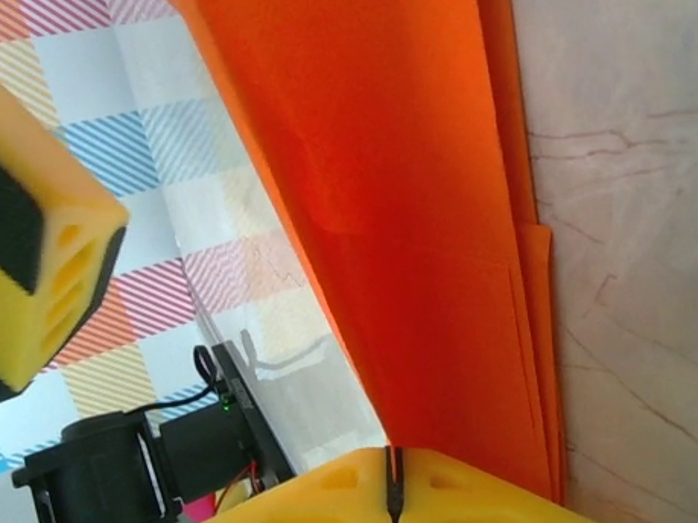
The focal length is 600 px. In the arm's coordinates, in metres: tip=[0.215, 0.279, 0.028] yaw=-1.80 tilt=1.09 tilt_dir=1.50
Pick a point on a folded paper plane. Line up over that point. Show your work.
Folded paper plane: pixel (394, 163)
Where the gripper would land: (448, 456)
Offset right in the picture: about -0.017 m
Offset up in the picture: about 0.044 m
Picture right, in the arm's axes = (cos(yaw), sin(yaw)) = (cos(-1.80), sin(-1.80)) = (-0.227, -0.974)
Picture up, in the arm's axes = (-sin(yaw), cos(yaw)) = (0.974, -0.227)
Move = offset right * picture right + offset up * picture up = -0.017 * (-0.227, -0.974) + 0.044 * (0.974, -0.227) = (0.047, 0.007) m
New position = tip + move = (0.215, 0.279) + (0.047, 0.007) = (0.262, 0.286) m
Distance to move = sqrt(0.047^2 + 0.007^2) = 0.048 m
Lined up before the move (within 0.02 m)? 0.048 >= 0.02, so no
